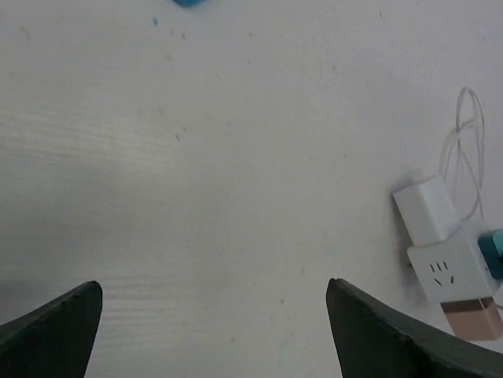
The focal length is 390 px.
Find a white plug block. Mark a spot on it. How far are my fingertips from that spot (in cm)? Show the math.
Where the fingertips would meet: pixel (214, 284), depth ≈ 14.8 cm
White plug block: pixel (451, 269), depth ≈ 36.1 cm
Ahead = object depth - fingertip depth = 36.1 - 14.8 = 21.3 cm
Right of the fingertips ≈ 21.0 cm
Down from the fingertips ≈ 2.2 cm
Total distance = √(ahead² + right² + down²) = √(21.3² + 21.0² + 2.2²) = 30.0 cm
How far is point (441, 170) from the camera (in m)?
0.446
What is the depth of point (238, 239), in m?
0.260
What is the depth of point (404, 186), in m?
0.394
